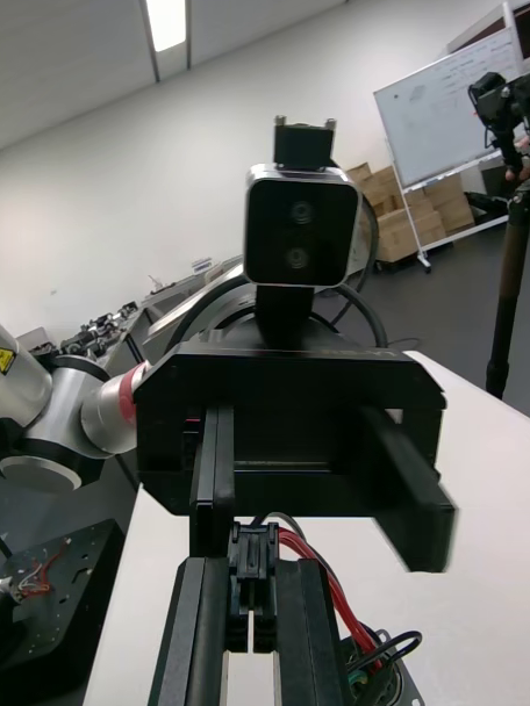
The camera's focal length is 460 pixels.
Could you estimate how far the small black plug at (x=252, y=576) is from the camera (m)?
~0.090 m

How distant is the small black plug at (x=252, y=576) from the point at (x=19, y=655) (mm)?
~1893 mm

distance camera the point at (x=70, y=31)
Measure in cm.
~332.3 cm

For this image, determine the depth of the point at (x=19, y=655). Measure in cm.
~149.7 cm

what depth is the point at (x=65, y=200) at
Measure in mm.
~4637 mm

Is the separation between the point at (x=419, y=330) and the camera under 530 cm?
yes

